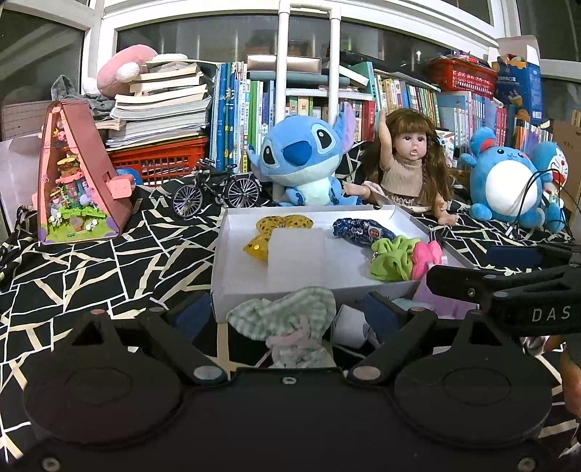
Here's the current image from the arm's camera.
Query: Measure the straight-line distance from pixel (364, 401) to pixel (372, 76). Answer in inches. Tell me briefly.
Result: ~26.4 inches
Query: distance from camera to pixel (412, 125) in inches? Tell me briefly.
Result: Roughly 18.1 inches from the viewpoint.
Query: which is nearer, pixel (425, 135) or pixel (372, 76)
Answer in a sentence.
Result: Pretty sure it's pixel (425, 135).
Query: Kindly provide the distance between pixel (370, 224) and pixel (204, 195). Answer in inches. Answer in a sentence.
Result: I get 12.4 inches.
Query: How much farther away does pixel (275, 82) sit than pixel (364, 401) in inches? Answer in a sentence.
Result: Pixel (275, 82) is 18.3 inches farther back.
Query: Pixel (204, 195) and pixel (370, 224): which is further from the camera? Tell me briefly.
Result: Looks like pixel (204, 195).
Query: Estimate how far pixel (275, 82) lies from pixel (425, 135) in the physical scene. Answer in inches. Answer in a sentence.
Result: It's about 13.0 inches.
